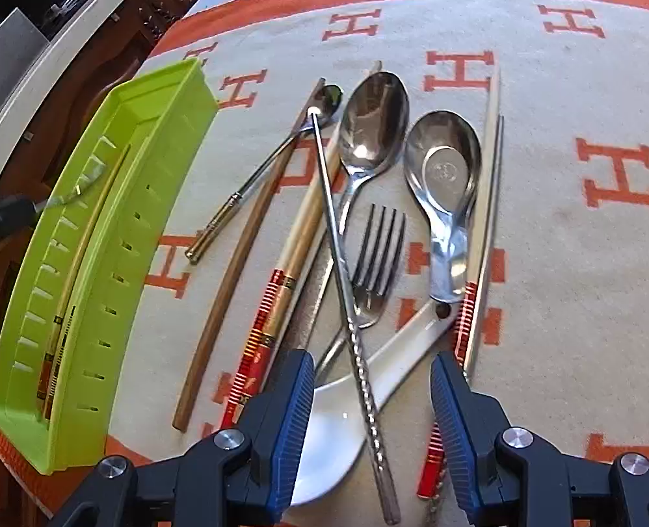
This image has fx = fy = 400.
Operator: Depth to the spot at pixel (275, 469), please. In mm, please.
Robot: Somewhere near 74mm.
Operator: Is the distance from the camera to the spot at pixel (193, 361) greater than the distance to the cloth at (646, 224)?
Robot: yep
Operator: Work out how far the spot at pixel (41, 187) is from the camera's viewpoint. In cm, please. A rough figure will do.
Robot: Looks like 43cm.
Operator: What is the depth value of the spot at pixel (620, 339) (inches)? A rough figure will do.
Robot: I'd estimate 5in.
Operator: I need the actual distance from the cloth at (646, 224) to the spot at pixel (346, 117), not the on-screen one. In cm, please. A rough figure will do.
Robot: About 17cm apart.
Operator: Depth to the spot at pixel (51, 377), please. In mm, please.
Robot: The depth is 251mm.
